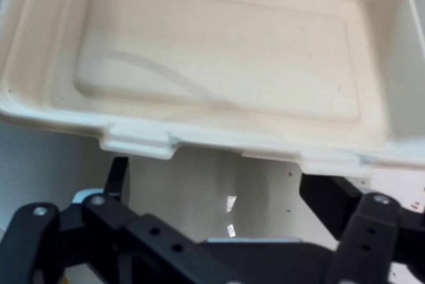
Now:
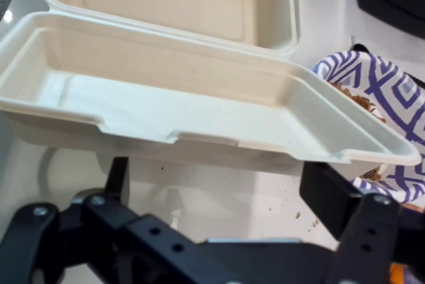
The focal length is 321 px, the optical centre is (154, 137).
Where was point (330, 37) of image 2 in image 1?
out of view
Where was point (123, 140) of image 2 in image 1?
moved
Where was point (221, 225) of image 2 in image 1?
[342, 118]
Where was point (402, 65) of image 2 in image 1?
out of view
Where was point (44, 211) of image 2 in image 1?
on the gripper
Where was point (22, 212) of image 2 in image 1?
on the gripper
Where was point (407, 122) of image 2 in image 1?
out of view
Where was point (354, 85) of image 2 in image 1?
out of view
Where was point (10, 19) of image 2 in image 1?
out of view
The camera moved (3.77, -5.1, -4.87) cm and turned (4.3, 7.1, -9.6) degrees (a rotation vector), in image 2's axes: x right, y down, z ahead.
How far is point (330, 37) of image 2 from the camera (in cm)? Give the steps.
Match in image 1: out of view, so can't triangulate
Depth ~ 37.0 cm
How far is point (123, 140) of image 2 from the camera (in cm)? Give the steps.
Match in image 1: it moved, so can't triangulate
Depth ~ 14.6 cm
